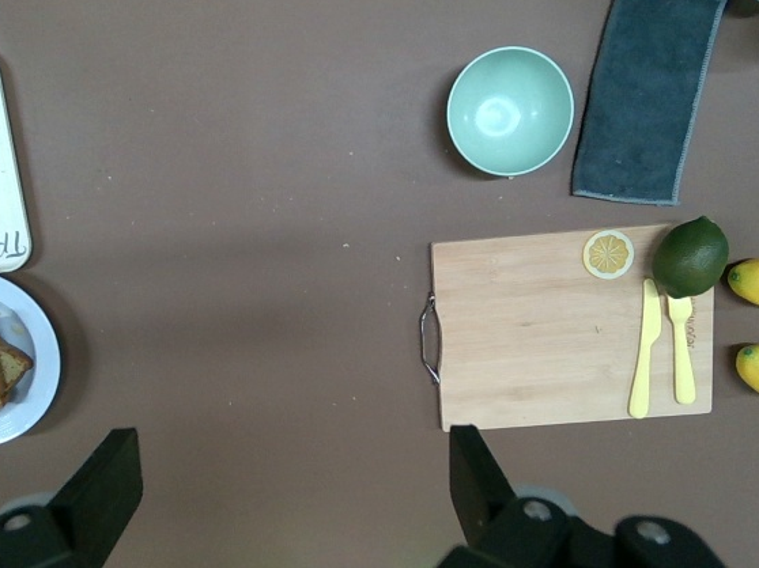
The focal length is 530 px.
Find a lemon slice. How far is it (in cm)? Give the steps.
Position in the image: (607, 256)
Edge pixels: (582, 254), (633, 254)
Apparent span = 633 - 582 = 51 px
Real span ≈ 5.9 cm
Depth = focal length · real span / apparent span = 530 · 5.9 / 51 = 61.3 cm
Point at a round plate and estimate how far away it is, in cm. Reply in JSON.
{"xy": [11, 313], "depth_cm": 62.9}
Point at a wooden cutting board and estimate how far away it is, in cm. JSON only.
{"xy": [540, 336], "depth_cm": 62.8}
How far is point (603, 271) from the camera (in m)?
0.61
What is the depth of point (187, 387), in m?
0.66
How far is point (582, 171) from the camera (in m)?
0.61
